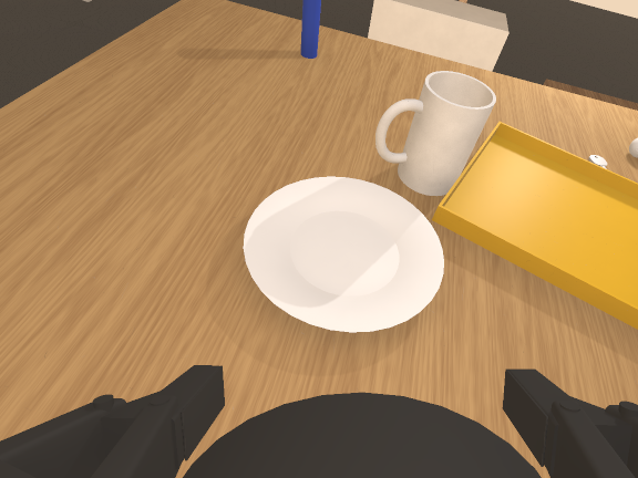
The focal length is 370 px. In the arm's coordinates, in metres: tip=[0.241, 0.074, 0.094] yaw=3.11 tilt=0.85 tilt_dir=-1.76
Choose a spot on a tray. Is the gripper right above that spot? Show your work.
Tray: at (570, 226)
Spot straight below the gripper: (326, 457)
Gap right in the picture ≈ 0.240 m
Gap up in the picture ≈ 0.230 m
Picture right, in the arm's axes = (cos(yaw), sin(yaw)) = (cos(3.11), sin(3.11)) = (-1.000, 0.032)
Picture up, in the arm's axes = (-sin(yaw), cos(yaw)) = (-0.032, -1.000)
Move = gap right × picture right + gap up × picture up = 0.240 × (-1.000, 0.032) + 0.230 × (-0.032, -1.000) = (-0.247, -0.222) m
Target = tip + move = (0.241, 0.074) + (-0.247, -0.222) = (-0.006, -0.148) m
Distance to move = √((-0.247)² + (-0.222)²) = 0.332 m
Lined up (within 0.02 m)? 0.332 ≥ 0.02, so no
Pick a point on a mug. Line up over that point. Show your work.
Mug: at (438, 131)
Spot straight below the gripper: (326, 457)
Gap right in the picture ≈ 0.075 m
Gap up in the picture ≈ 0.253 m
Picture right, in the arm's axes = (cos(yaw), sin(yaw)) = (cos(3.11), sin(3.11)) = (-1.000, 0.032)
Picture up, in the arm's axes = (-sin(yaw), cos(yaw)) = (-0.032, -1.000)
Move = gap right × picture right + gap up × picture up = 0.075 × (-1.000, 0.032) + 0.253 × (-0.032, -1.000) = (-0.083, -0.251) m
Target = tip + move = (0.241, 0.074) + (-0.083, -0.251) = (0.158, -0.177) m
Distance to move = √((-0.083)² + (-0.251)²) = 0.264 m
Lined up already (within 0.02 m)? 0.264 ≥ 0.02, so no
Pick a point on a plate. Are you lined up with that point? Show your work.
Plate: at (343, 255)
Spot straight below the gripper: (326, 457)
Gap right in the picture ≈ 0.003 m
Gap up in the picture ≈ 0.153 m
Picture right, in the arm's axes = (cos(yaw), sin(yaw)) = (cos(3.11), sin(3.11)) = (-1.000, 0.032)
Picture up, in the arm's axes = (-sin(yaw), cos(yaw)) = (-0.032, -1.000)
Move = gap right × picture right + gap up × picture up = 0.003 × (-1.000, 0.032) + 0.153 × (-0.032, -1.000) = (-0.008, -0.153) m
Target = tip + move = (0.241, 0.074) + (-0.008, -0.153) = (0.233, -0.079) m
Distance to move = √((-0.008)² + (-0.153)²) = 0.153 m
Lined up (within 0.02 m)? 0.153 ≥ 0.02, so no
